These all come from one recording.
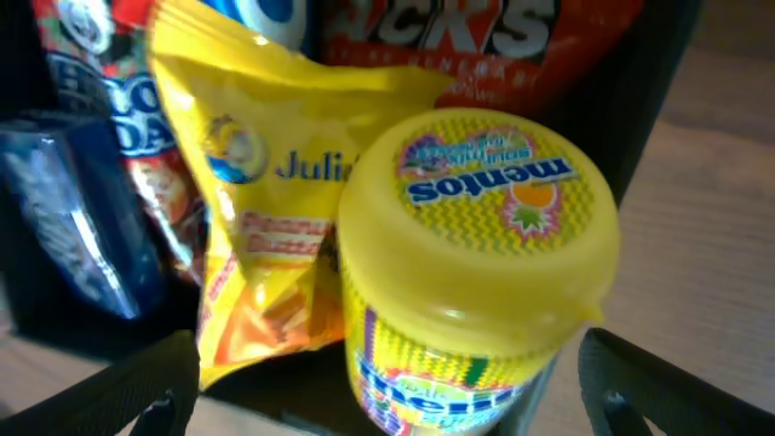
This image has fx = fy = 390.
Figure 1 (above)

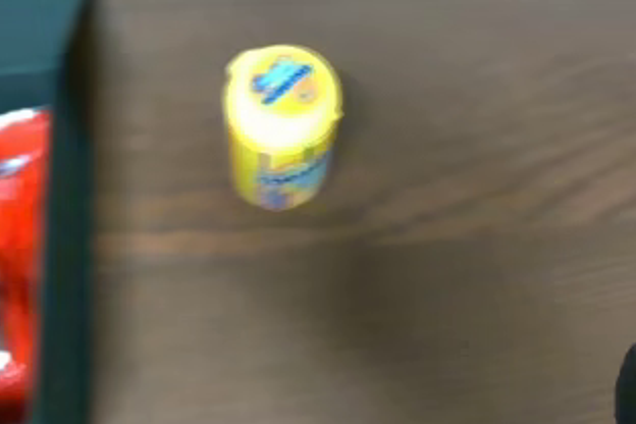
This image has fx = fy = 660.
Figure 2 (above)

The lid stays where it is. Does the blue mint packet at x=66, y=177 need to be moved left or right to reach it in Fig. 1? right
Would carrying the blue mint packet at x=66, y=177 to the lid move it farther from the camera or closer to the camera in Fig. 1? closer
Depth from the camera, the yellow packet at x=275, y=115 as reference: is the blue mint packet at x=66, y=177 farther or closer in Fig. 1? farther
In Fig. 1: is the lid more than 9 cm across nope
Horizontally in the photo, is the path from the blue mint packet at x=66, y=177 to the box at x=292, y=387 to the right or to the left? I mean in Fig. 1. right
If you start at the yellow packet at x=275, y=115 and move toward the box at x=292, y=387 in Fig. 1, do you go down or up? down
